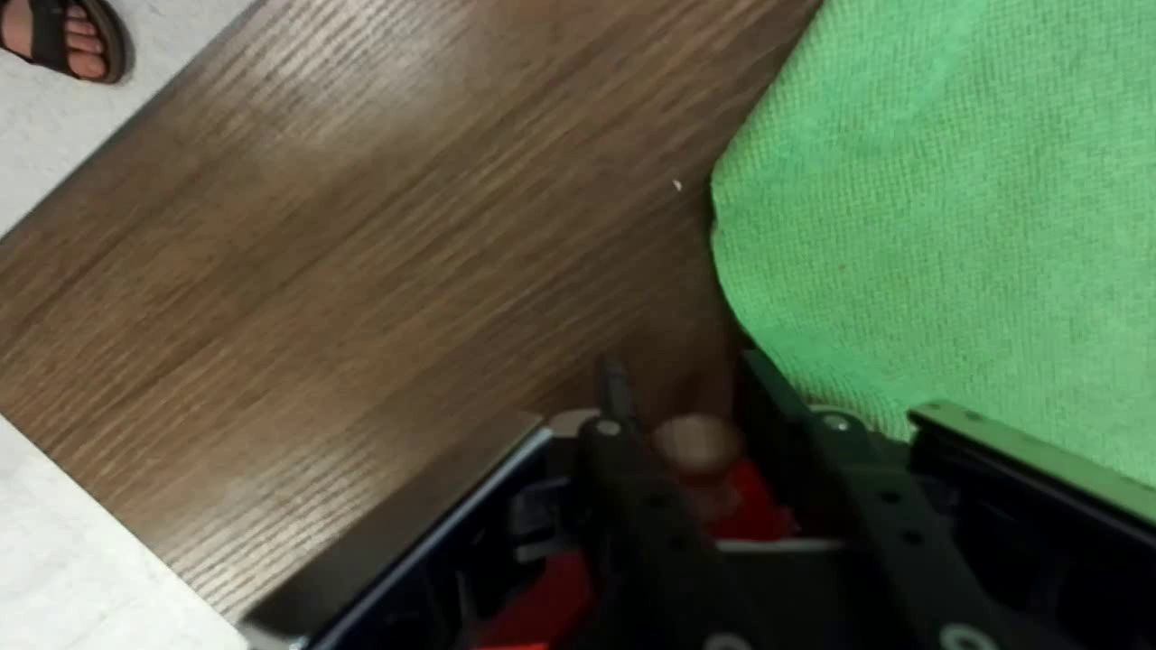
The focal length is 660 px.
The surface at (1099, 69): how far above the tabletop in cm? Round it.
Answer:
Approx. 2cm.
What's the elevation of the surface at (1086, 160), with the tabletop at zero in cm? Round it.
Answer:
Approx. 2cm.
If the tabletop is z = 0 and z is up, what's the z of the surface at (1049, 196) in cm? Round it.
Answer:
Approx. 2cm.
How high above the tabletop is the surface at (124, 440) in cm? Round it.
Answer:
Approx. 0cm.
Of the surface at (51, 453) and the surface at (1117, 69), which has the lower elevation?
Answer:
The surface at (51, 453).
